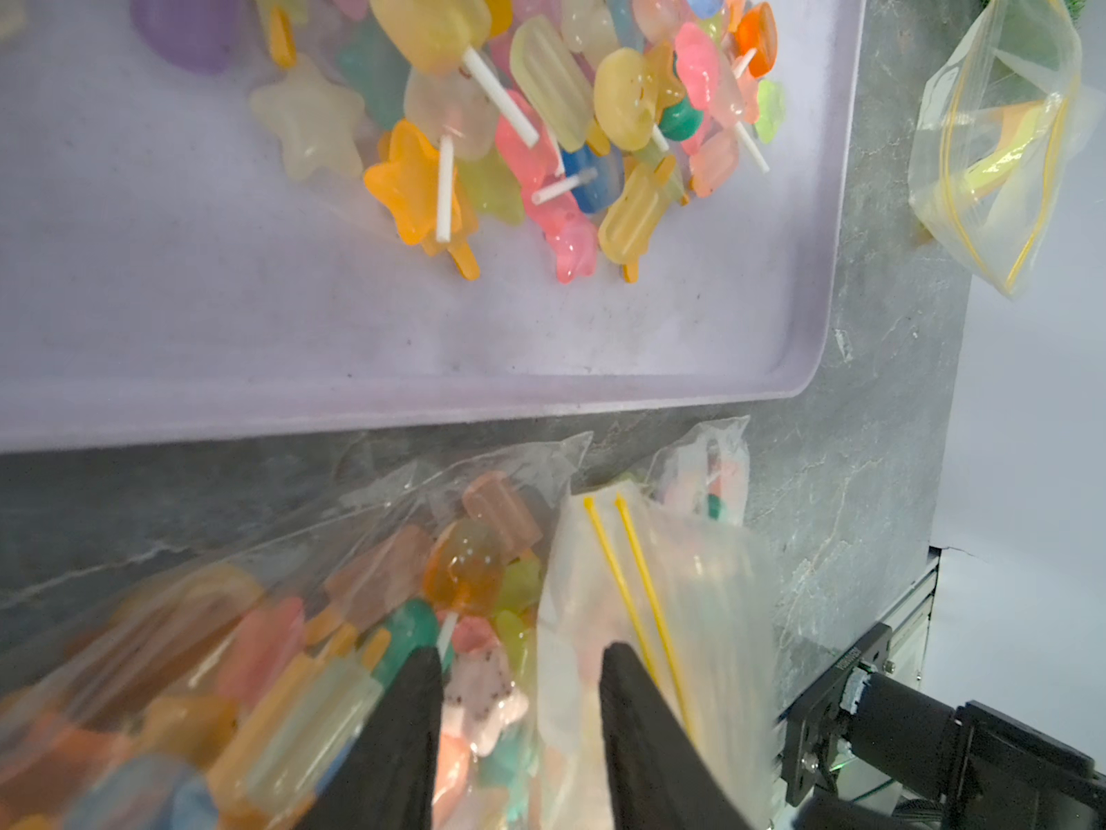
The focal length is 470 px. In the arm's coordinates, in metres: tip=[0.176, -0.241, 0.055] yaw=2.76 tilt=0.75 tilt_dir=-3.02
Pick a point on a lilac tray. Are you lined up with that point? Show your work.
Lilac tray: at (102, 283)
Where the gripper would land if lowered vertically: (441, 613)
Error right in the image ≈ -0.057 m
Error up in the image ≈ 0.072 m
Image right, in the arm's axes = (cos(yaw), sin(yaw)) = (cos(2.76), sin(2.76)) = (-0.928, 0.372)
Image up, in the arm's axes = (-sin(yaw), cos(yaw)) = (-0.372, -0.928)
Move = error right · image right + error up · image up = -0.057 · (-0.928, 0.372) + 0.072 · (-0.372, -0.928) = (0.026, -0.088) m
Target = tip + move = (0.176, -0.241) + (0.026, -0.088) = (0.202, -0.329) m
Distance to move = √(0.026² + (-0.088)²) = 0.092 m
Lined up (within 0.02 m)? 0.092 ≥ 0.02, so no
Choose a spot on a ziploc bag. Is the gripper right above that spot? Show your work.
Ziploc bag: at (1010, 113)
Where the gripper would land if lowered vertically: (441, 613)
Error right in the image ≈ 0.371 m
Error up in the image ≈ 0.191 m
Image right, in the arm's axes = (cos(yaw), sin(yaw)) = (cos(2.76), sin(2.76)) = (-0.928, 0.372)
Image up, in the arm's axes = (-sin(yaw), cos(yaw)) = (-0.372, -0.928)
Move = error right · image right + error up · image up = 0.371 · (-0.928, 0.372) + 0.191 · (-0.372, -0.928) = (-0.415, -0.039) m
Target = tip + move = (0.176, -0.241) + (-0.415, -0.039) = (-0.239, -0.280) m
Distance to move = √((-0.415)² + (-0.039)²) = 0.417 m
Lined up (within 0.02 m)? 0.417 ≥ 0.02, so no
